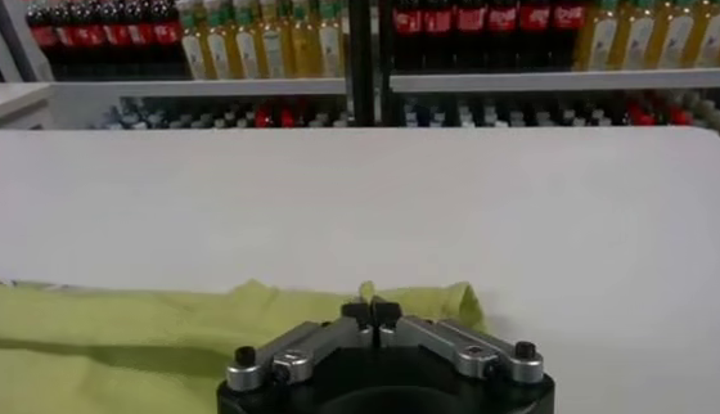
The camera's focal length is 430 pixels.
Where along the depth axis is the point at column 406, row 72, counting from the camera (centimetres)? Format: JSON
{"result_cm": 104.0}

